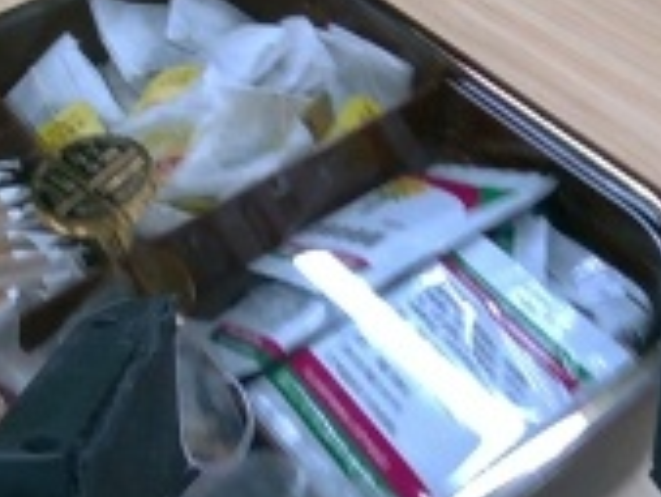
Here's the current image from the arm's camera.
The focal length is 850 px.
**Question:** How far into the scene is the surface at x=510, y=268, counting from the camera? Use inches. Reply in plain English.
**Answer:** The surface at x=510, y=268 sits 9.2in from the camera.

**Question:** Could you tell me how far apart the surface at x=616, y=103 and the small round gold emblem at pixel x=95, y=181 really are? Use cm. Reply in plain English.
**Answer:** The distance separating the surface at x=616, y=103 and the small round gold emblem at pixel x=95, y=181 is roughly 22.9cm.

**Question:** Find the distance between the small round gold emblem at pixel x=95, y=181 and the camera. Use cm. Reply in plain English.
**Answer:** Along the camera's viewing axis, the small round gold emblem at pixel x=95, y=181 is 22.4cm out.

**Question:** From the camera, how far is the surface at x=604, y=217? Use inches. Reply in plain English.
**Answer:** Looking through the camera, the surface at x=604, y=217 is about 9.8in away.

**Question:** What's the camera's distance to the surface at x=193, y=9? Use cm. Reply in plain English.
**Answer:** Seen from the camera, the surface at x=193, y=9 lies at a depth of 34.1cm.

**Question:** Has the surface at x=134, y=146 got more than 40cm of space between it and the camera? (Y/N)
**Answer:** N

